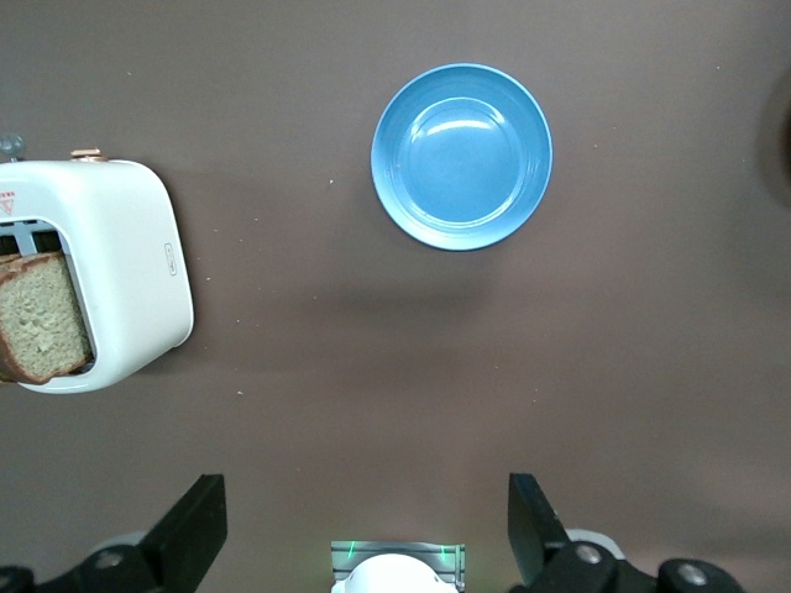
The fingertips would draw even with the bread slice at (x=45, y=345) after a forward move of 10.2 inches.
To aim the arm at the toaster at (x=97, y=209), jog it 10.8 inches to the left and 4.9 inches up.
Measured sideways from the fingers, the position of the bread slice at (x=45, y=345) is 12.1 inches to the left.
The fingertips would draw even with the toaster after a forward move of 11.5 inches.
